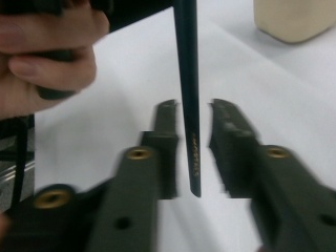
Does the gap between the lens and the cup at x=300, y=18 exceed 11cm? Yep.
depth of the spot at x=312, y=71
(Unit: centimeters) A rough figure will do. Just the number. 22
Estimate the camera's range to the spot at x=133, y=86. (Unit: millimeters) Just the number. 286
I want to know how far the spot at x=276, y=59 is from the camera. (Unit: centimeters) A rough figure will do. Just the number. 25
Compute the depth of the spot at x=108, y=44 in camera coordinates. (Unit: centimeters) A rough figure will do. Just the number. 39
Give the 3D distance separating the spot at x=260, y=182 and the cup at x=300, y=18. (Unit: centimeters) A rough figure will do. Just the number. 23
